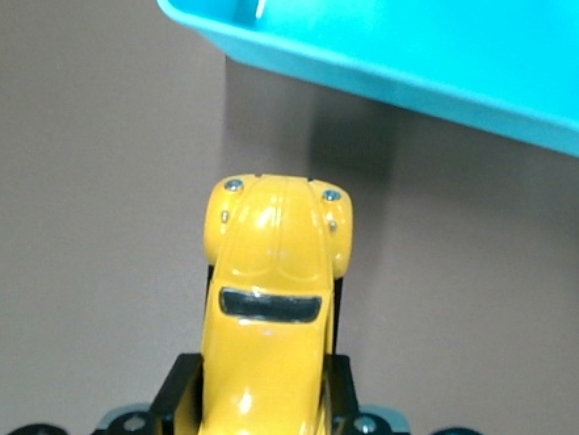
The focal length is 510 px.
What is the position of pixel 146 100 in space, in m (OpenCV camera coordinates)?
(-0.087, -0.072, 0.309)

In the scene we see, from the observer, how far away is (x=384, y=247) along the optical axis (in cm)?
30.6

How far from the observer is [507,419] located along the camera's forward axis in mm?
308

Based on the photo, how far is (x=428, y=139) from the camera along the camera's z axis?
0.30 m

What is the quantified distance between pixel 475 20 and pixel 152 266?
0.24 metres

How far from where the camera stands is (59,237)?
31.8 centimetres

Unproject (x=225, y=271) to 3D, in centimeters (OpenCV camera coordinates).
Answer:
(-1.9, 1.6, 15.6)

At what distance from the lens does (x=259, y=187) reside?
16.2 centimetres

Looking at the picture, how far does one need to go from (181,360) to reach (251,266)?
0.114 feet

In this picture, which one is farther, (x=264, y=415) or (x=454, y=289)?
(x=454, y=289)

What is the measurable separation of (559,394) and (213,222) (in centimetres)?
25.7

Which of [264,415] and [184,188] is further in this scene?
[184,188]

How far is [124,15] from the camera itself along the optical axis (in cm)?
30.6

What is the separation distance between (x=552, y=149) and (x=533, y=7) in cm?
8.5

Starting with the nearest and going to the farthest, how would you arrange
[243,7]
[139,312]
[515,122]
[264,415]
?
[264,415] < [515,122] < [243,7] < [139,312]

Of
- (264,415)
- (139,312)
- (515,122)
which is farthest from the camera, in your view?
(139,312)

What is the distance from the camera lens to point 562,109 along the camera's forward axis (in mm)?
294

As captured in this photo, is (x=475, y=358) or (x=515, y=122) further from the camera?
(x=475, y=358)

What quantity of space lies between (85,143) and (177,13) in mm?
140

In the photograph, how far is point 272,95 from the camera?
30.5 cm

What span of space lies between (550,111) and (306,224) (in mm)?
213

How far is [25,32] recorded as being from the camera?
1.019ft

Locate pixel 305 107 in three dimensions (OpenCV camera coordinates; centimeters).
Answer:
(1.0, -6.7, 30.4)
